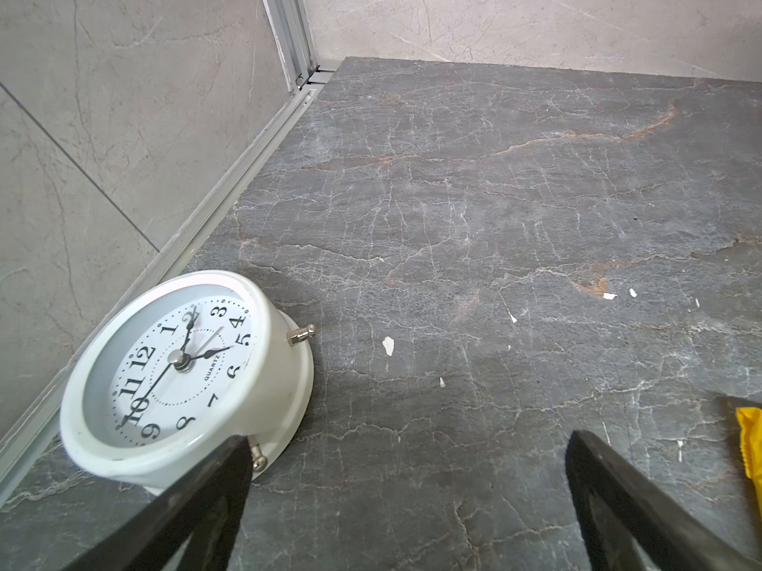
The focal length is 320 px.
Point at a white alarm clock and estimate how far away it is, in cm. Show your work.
Pixel: (196, 369)
Edges: (100, 331), (281, 451)
Size in pixels = sqrt((281 - 100)^2 + (451 - 331)^2) = 217 px
Real size: about 9.1 cm
Distance = focal length * real size / size in pixels = 320 * 9.1 / 217 = 13.4 cm
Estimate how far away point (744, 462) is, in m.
0.138
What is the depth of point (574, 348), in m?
0.171
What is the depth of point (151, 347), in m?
0.144
